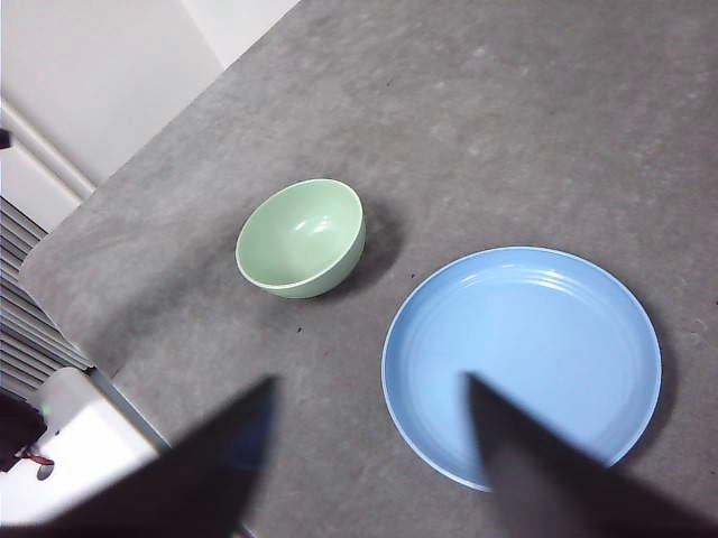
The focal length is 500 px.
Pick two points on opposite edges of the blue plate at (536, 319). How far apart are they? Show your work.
Physical span ~ 19.8 cm
Edges: (384, 392), (654, 335)
Span in pixels = sqrt((654 - 384)**2 + (392 - 335)**2) = 276 px
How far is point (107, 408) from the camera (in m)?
0.506
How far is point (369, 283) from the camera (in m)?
0.493
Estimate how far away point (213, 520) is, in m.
0.083
